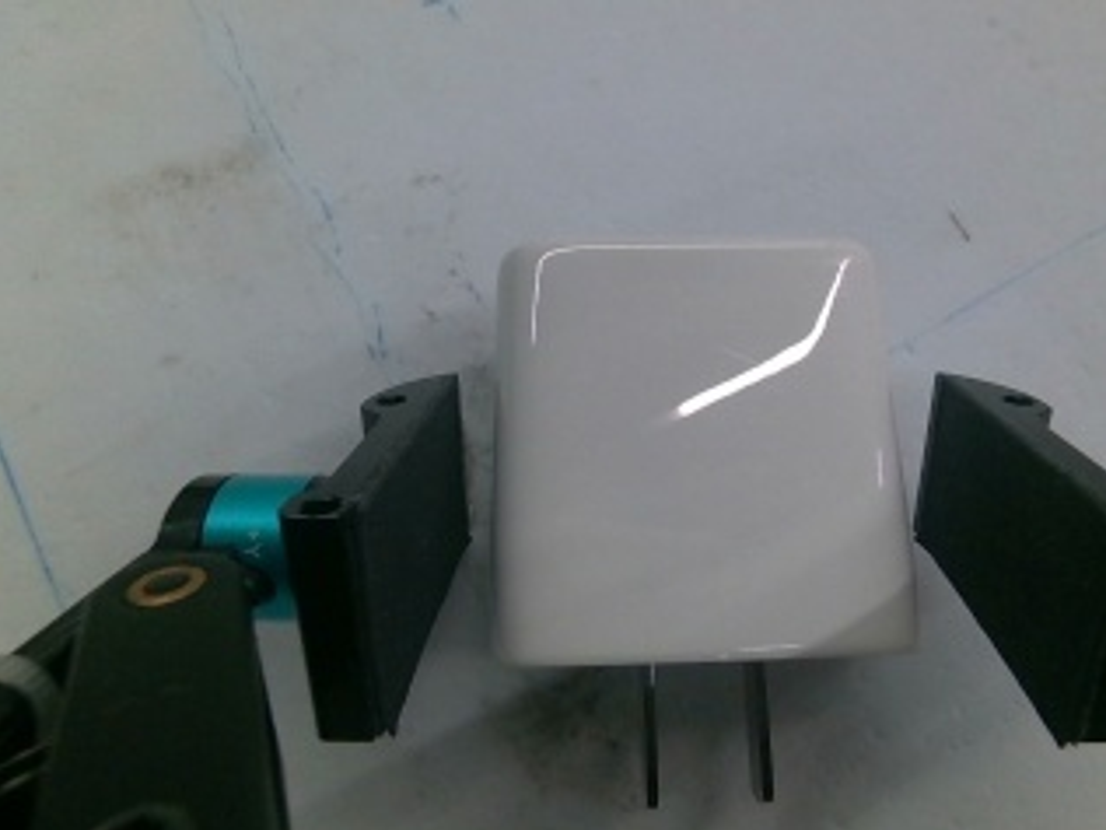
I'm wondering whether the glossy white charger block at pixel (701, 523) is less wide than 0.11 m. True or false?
true
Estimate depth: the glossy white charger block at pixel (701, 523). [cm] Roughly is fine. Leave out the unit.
7
